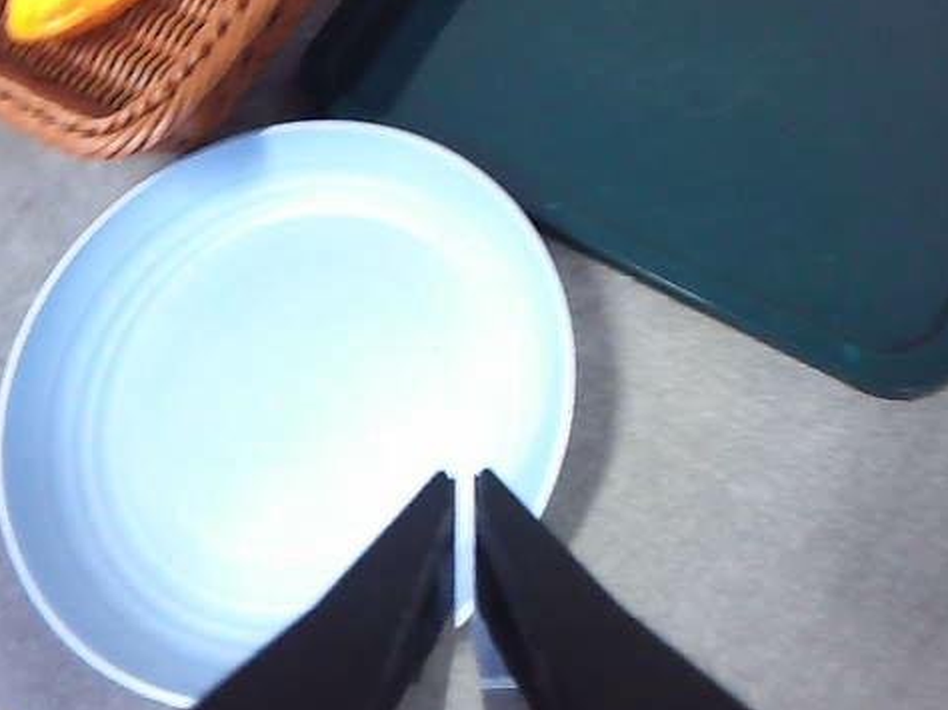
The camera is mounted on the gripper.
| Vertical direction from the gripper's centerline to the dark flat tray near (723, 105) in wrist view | Up |
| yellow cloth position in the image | Not in this picture |
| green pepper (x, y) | Not in this picture |
